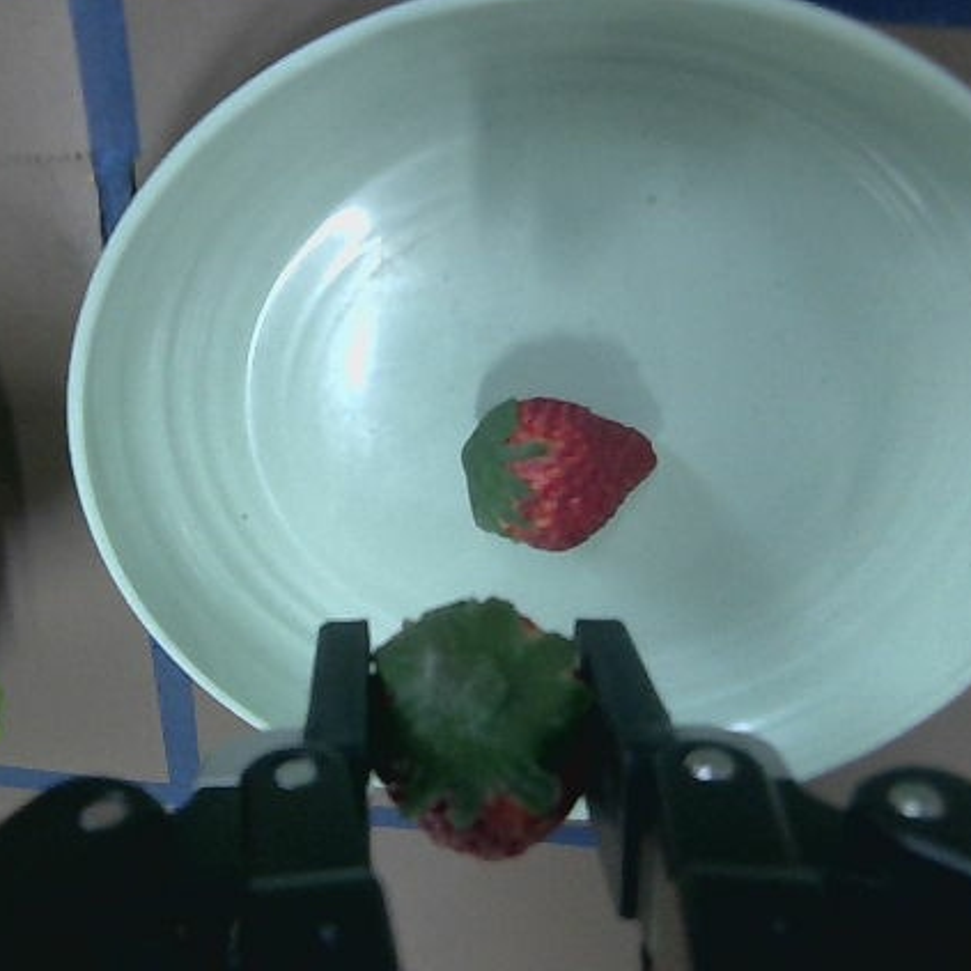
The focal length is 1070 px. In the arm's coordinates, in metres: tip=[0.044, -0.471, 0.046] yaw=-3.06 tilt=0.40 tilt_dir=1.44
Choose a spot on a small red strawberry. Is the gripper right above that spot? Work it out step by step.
Small red strawberry: pixel (552, 467)
Spot straight below the gripper: (477, 676)
Offset right in the picture ≈ 0.012 m
Offset up in the picture ≈ -0.002 m
Picture right, in the arm's axes = (cos(yaw), sin(yaw)) = (cos(-3.06), sin(-3.06)) = (-0.997, -0.082)
Picture up, in the arm's axes = (-sin(yaw), cos(yaw)) = (0.082, -0.997)
Move = offset right * picture right + offset up * picture up = 0.012 * (-0.997, -0.082) + (-0.002) * (0.082, -0.997) = (-0.012, 0.001) m
Target = tip + move = (0.044, -0.471) + (-0.012, 0.001) = (0.032, -0.470) m
Distance to move = sqrt((-0.012)^2 + 0.001^2) = 0.012 m
Lined up (within 0.02 m)? 0.012 < 0.02, so yes
